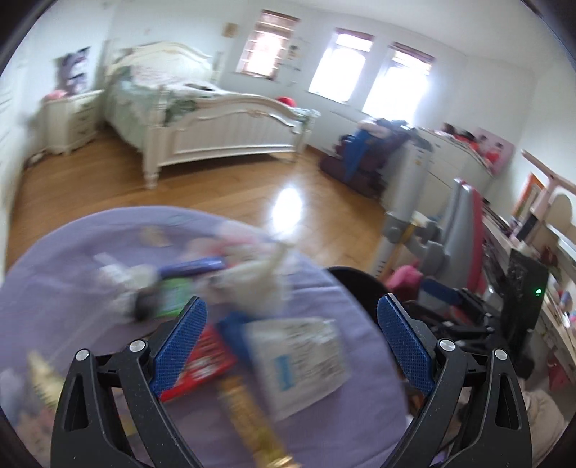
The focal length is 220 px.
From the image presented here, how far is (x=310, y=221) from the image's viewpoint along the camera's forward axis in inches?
63.94

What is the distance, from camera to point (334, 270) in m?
0.54

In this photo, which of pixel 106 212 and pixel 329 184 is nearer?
pixel 106 212

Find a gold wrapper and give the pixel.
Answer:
(248, 414)

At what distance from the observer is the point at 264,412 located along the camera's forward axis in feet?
0.54

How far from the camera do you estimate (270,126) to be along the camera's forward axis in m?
1.91

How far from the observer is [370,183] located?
2535mm

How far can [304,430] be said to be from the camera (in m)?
0.16

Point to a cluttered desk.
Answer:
[559,331]

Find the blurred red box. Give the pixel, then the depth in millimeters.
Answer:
[206,363], 160 millimeters

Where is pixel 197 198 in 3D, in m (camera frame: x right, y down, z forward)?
(-0.604, -0.278, 1.357)

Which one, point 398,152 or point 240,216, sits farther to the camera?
point 398,152

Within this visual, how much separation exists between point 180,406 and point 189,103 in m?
1.53

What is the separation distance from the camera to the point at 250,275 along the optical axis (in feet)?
0.78

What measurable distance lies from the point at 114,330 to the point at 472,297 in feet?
1.37

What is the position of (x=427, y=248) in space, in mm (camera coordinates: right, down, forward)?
(372, 21, 520)

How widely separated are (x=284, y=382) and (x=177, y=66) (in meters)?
3.67

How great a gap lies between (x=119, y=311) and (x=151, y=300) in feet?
0.14

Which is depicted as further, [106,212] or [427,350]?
[106,212]

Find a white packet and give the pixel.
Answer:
(302, 360)

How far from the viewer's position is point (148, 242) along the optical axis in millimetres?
267
